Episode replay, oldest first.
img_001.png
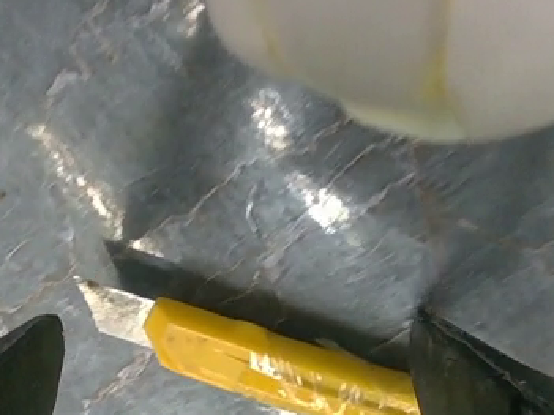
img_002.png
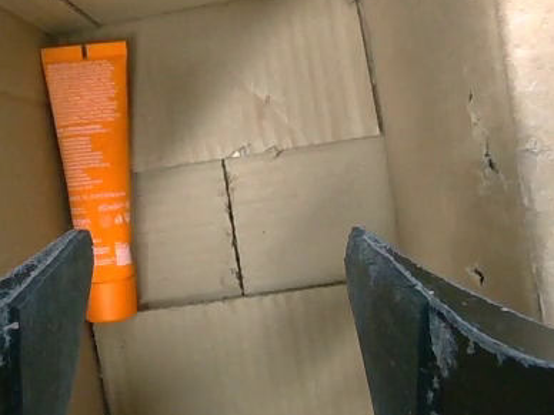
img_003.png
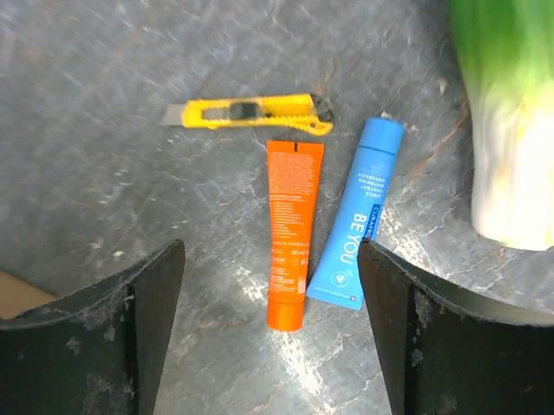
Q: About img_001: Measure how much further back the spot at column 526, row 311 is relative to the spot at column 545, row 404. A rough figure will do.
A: 5 cm
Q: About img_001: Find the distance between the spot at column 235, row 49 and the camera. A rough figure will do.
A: 9 cm
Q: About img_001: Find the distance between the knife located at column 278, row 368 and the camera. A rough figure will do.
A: 15 cm
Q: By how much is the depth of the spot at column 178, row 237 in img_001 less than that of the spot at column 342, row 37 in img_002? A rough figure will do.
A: 16 cm
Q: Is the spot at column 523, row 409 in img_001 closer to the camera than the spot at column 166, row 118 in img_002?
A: yes
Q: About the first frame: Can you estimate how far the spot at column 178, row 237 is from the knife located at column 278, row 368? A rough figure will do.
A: 4 cm
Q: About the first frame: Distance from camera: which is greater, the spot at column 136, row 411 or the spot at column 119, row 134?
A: the spot at column 136, row 411
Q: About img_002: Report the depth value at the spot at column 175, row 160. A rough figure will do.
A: 32 cm
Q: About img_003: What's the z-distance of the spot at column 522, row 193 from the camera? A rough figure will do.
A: 21 cm
